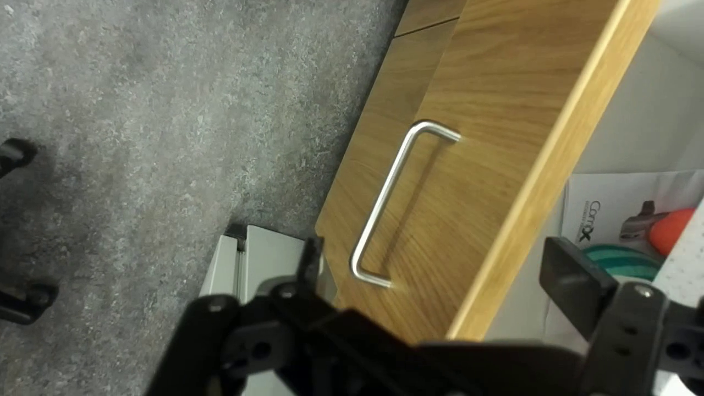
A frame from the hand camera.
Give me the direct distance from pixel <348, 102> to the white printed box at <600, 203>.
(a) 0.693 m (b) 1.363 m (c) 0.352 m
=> (a)
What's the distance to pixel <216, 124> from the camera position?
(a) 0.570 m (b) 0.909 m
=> (b)
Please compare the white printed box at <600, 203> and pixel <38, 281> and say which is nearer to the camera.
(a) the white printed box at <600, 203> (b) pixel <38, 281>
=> (a)
